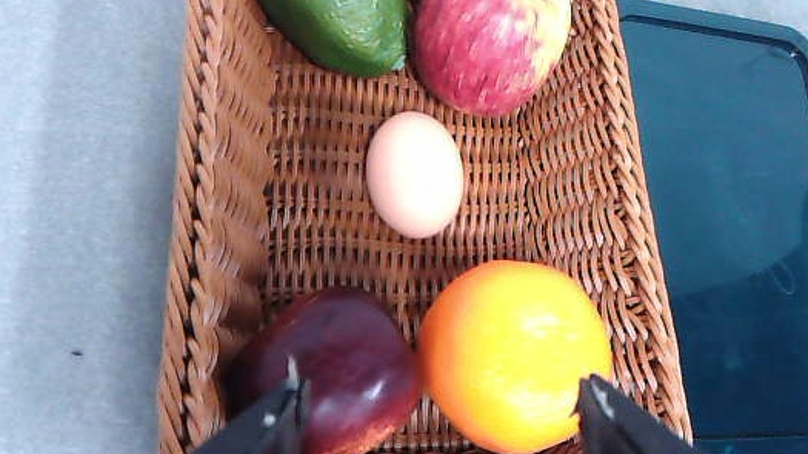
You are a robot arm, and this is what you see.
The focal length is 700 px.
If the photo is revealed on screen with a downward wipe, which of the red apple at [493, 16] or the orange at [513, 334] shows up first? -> the red apple
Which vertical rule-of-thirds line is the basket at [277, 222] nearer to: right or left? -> left
